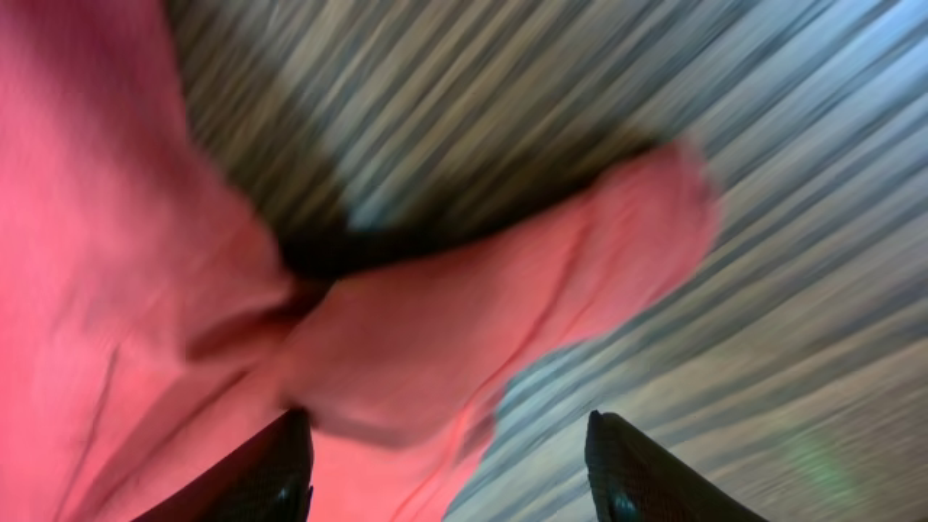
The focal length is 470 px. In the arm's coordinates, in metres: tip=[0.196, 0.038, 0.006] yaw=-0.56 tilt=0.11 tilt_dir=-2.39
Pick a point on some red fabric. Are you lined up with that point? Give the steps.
Red fabric: at (155, 364)
Going straight down, the gripper lands at: (460, 400)
Gap right in the image ≈ -0.064 m
Gap up in the image ≈ 0.008 m
Image right, in the arm's axes = (cos(yaw), sin(yaw)) = (cos(-0.56), sin(-0.56)) = (0.847, -0.531)
Image up, in the arm's axes = (-sin(yaw), cos(yaw)) = (0.531, 0.847)
Move = gap right × image right + gap up × image up = -0.064 × (0.847, -0.531) + 0.008 × (0.531, 0.847) = (-0.050, 0.041) m
Goal = tip + move = (0.196, 0.038) + (-0.050, 0.041) = (0.146, 0.079) m
Distance to move = √((-0.050)² + 0.041²) = 0.065 m
Lined up (within 0.02 m)? 0.065 ≥ 0.02, so no
